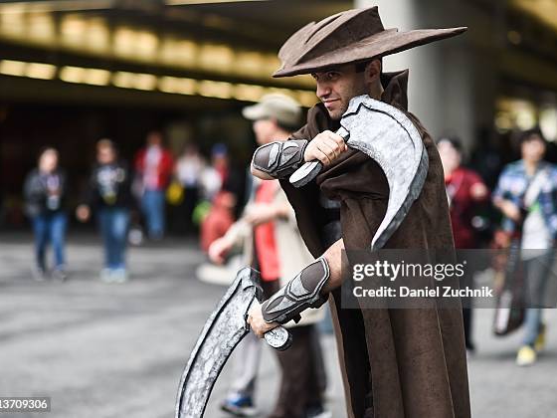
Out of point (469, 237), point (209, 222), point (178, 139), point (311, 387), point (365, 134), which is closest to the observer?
point (365, 134)

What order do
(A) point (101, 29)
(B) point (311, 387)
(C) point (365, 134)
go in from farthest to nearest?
(A) point (101, 29)
(B) point (311, 387)
(C) point (365, 134)

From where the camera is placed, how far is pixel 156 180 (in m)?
18.8

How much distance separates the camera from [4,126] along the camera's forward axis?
24.7 metres

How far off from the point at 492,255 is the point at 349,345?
3.24 m

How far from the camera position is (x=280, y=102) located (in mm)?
6004

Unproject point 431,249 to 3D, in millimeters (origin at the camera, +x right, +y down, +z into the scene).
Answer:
(474, 125, 3313)

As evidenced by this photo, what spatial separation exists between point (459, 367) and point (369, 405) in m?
0.32

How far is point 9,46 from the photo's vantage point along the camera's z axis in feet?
52.4

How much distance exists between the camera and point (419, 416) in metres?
3.23

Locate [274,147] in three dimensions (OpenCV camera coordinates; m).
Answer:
(-0.01, -0.19, 3.33)

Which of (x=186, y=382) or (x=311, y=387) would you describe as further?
(x=311, y=387)

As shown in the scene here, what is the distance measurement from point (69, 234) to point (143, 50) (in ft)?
13.4

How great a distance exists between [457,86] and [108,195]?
842 centimetres

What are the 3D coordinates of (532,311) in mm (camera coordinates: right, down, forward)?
(1850, 742, 7760)

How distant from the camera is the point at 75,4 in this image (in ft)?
52.9

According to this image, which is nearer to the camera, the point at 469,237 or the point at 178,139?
the point at 469,237

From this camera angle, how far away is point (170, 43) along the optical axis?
2188 cm

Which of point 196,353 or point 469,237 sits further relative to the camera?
point 469,237

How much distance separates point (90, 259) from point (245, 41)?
812cm

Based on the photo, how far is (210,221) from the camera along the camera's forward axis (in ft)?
41.8

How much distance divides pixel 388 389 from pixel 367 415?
241 mm

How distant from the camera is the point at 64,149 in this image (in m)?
26.3
